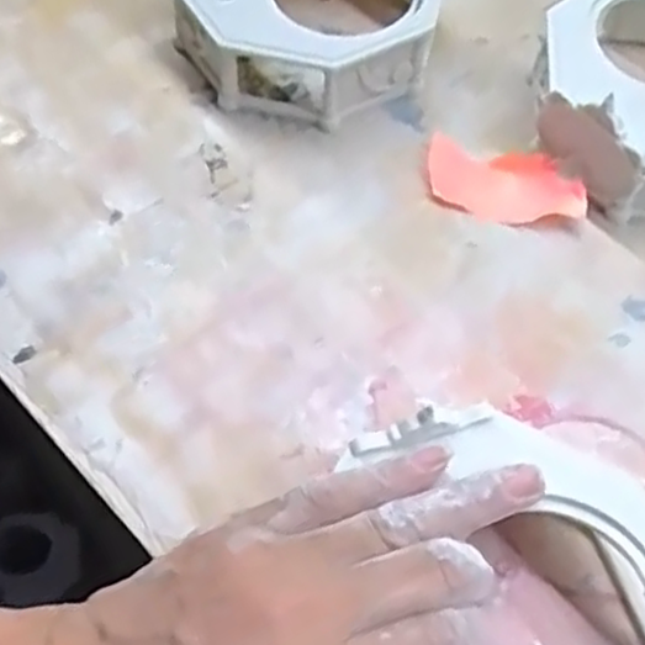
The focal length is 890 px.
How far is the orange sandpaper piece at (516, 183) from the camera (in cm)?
36.7
